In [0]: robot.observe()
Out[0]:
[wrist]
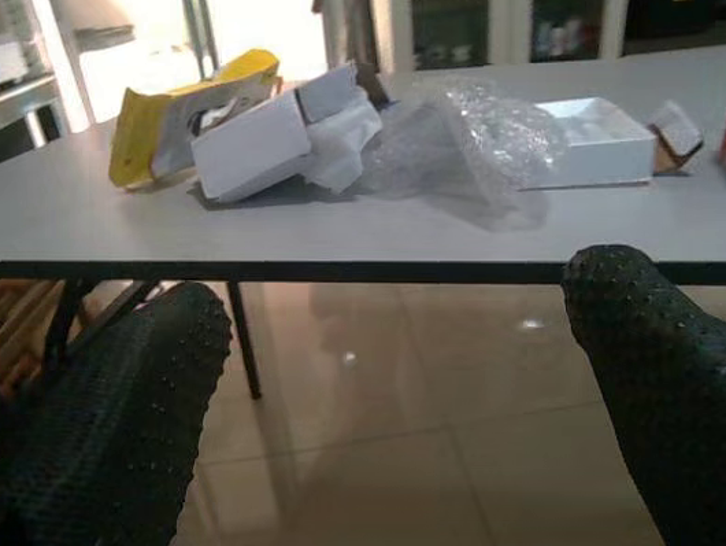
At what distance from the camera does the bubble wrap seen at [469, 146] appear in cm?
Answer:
Approximately 36.6 centimetres.
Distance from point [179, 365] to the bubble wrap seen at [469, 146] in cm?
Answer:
Approximately 31.9 centimetres.
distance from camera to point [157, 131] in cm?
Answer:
Approximately 49.2 centimetres.
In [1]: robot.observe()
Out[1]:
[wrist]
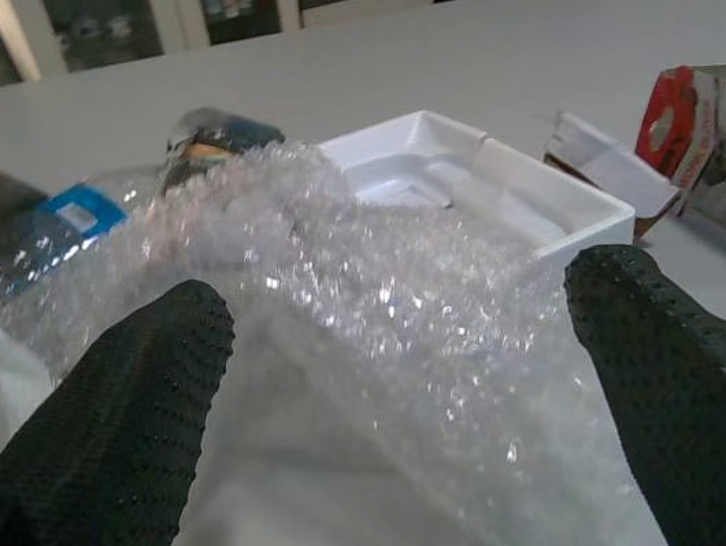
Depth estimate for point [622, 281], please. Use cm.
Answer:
Approximately 8.5 centimetres.
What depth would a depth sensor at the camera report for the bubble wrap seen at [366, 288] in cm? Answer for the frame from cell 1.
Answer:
Approximately 12.0 centimetres.
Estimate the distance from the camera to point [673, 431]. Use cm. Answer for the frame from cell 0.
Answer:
Approximately 7.0 centimetres.
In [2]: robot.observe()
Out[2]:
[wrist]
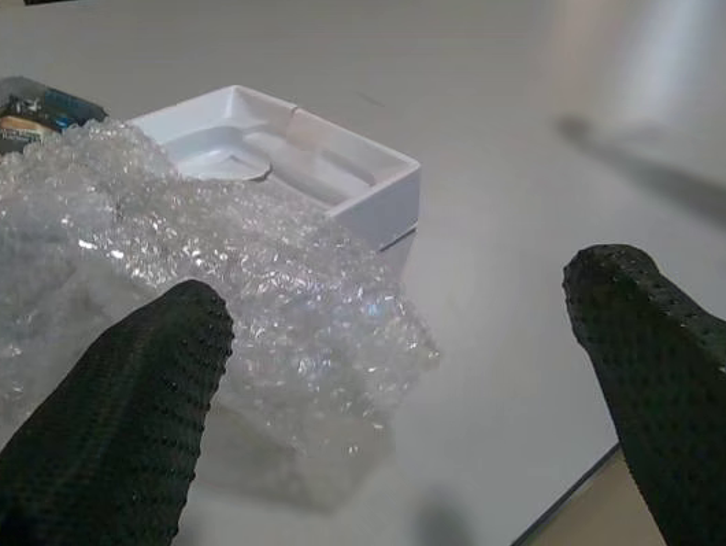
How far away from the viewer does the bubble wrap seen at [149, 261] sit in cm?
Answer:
Approximately 12.9 centimetres.
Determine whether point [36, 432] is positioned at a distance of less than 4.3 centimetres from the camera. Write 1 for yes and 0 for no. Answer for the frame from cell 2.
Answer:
0
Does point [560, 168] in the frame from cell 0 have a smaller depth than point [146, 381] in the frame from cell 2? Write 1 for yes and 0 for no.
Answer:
0
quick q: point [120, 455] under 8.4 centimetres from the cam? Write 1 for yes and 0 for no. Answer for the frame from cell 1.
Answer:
1
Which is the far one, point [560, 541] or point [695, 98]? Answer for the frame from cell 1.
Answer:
Point [695, 98].
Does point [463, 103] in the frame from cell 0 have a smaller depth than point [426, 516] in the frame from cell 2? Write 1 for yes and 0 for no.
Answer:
0
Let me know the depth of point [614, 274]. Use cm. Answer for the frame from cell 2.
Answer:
Approximately 8.8 centimetres.
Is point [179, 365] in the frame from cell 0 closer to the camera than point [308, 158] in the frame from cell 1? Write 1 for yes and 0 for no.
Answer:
1
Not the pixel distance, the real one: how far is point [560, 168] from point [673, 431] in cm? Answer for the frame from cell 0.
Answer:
Approximately 37.3 centimetres.
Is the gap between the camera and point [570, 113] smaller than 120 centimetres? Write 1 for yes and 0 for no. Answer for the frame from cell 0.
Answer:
1
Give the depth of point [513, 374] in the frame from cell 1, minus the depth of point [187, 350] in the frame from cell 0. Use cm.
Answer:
3.8 centimetres.
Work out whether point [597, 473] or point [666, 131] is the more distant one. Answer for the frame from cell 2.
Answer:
Point [666, 131].
